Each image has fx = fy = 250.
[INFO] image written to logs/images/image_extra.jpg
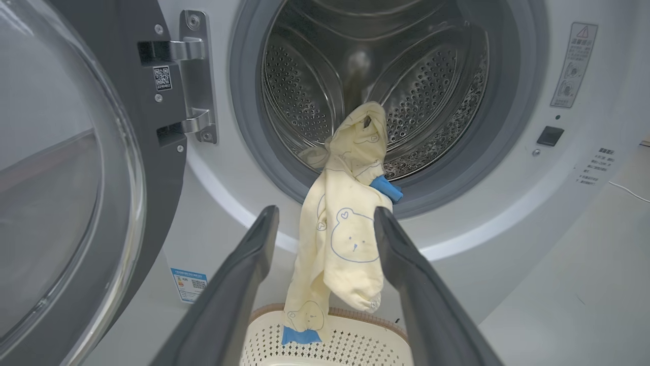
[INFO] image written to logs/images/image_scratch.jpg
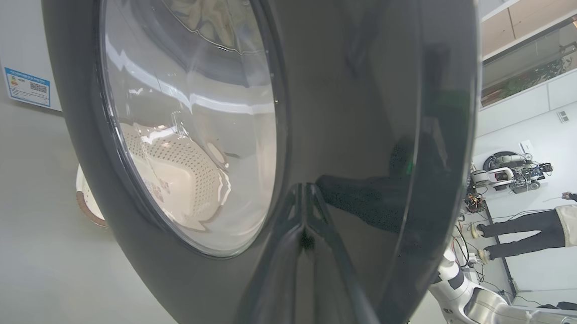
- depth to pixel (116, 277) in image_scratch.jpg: 22 inches
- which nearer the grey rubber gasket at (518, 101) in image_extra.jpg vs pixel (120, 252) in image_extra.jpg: pixel (120, 252) in image_extra.jpg
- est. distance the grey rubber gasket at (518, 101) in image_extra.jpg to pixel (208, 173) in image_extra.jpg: 15 inches
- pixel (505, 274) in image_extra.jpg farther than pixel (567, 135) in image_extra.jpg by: 4 inches
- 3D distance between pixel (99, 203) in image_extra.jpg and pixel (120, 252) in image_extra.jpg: 2 inches
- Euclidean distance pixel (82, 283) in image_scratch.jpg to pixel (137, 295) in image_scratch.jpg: 4 inches
